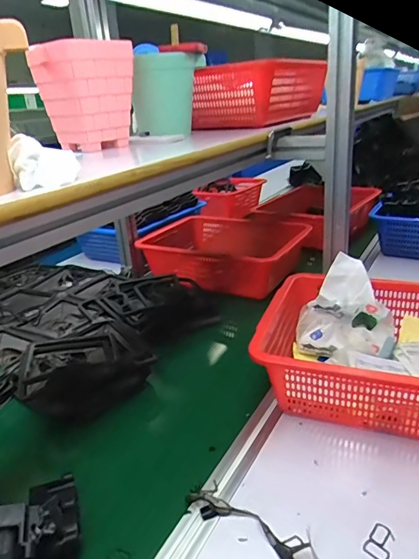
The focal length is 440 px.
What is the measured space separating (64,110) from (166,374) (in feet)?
2.32

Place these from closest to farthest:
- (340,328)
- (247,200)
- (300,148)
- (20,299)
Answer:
1. (340,328)
2. (300,148)
3. (20,299)
4. (247,200)

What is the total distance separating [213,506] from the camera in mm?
505

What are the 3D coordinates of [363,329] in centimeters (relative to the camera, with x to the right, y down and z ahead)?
(24.9, 8.1, 71.3)

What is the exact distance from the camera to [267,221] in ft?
3.95

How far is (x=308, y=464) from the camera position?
1.854 feet

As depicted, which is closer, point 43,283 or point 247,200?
point 43,283

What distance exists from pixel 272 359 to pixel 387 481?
0.651 ft

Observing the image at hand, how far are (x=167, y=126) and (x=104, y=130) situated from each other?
0.452 ft

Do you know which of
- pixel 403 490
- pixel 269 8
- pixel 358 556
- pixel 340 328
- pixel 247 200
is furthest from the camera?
pixel 247 200

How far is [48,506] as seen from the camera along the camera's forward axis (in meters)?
0.48

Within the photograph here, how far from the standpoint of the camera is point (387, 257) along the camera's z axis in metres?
1.21

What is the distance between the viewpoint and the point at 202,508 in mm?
507

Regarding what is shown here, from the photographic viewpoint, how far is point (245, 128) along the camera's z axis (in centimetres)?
85.6

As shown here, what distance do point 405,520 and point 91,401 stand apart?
444 mm

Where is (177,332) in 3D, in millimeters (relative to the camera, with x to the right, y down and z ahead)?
(-76, 125, 1044)

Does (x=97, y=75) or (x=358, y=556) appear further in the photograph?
(x=97, y=75)

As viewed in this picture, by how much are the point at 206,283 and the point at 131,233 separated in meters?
0.23

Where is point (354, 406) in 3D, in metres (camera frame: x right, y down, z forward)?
(0.192, 0.168, 0.581)

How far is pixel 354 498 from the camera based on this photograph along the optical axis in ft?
1.69

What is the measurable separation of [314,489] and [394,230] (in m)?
0.80

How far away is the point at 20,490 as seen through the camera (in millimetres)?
690

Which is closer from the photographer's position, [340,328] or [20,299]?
[340,328]
